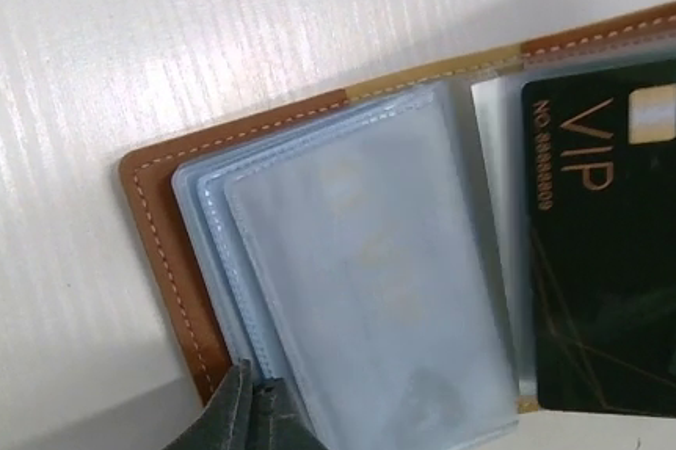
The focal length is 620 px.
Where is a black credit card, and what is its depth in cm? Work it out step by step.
Pixel: (648, 229)
Edge pixels: (654, 61), (654, 414)
Size in the image = 414 − 61 = 353 px
Actual size ≈ 8.1 cm
Distance = focal length × actual size / size in the image = 620 × 8.1 / 353 = 14.2 cm
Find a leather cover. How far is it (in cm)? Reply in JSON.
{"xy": [154, 229], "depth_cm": 14.0}
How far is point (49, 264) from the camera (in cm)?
13.5
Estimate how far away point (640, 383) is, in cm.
14.7
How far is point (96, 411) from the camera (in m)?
0.143
